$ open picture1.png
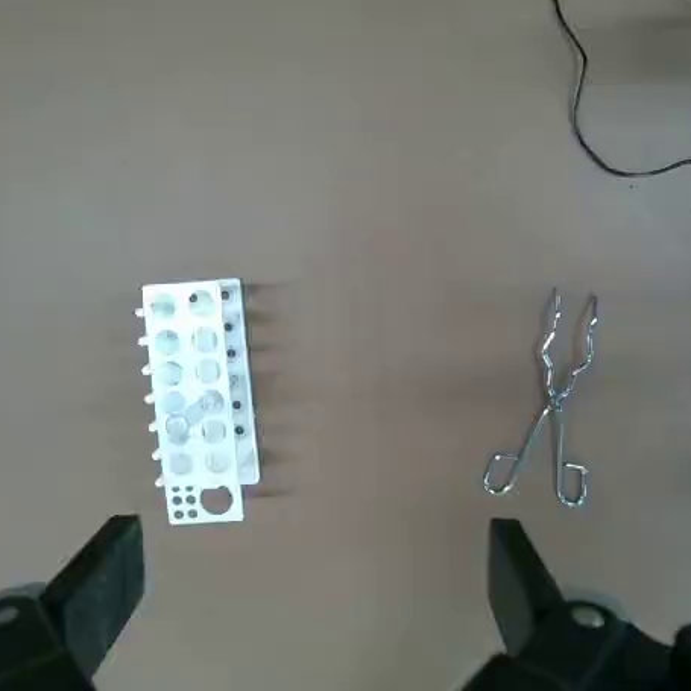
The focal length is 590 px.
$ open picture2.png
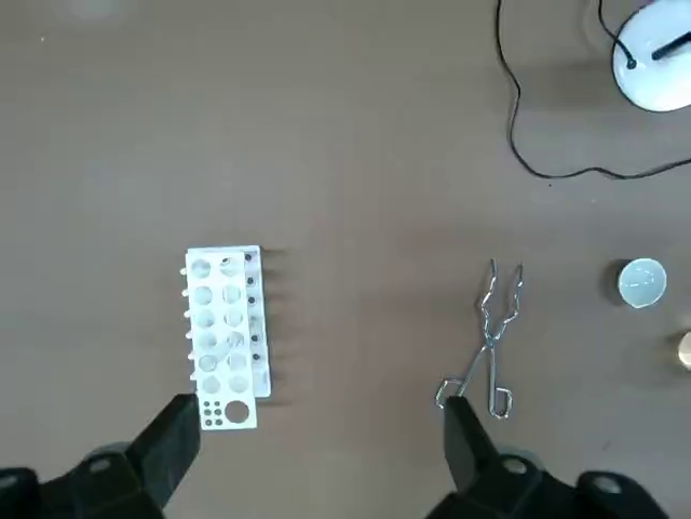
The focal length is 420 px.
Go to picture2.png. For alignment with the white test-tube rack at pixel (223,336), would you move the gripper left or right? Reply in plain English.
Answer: The white test-tube rack at pixel (223,336)? left.
